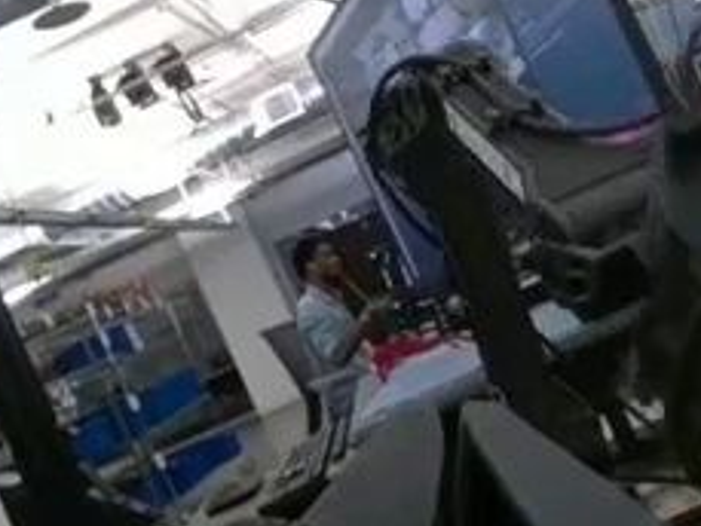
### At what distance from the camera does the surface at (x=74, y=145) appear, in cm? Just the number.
482.7

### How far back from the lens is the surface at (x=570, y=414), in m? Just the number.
0.673

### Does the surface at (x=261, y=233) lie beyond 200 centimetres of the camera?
yes

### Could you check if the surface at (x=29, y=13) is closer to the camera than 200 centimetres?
no

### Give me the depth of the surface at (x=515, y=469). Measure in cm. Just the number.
8.7

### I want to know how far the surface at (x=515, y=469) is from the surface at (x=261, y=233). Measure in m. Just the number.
4.914

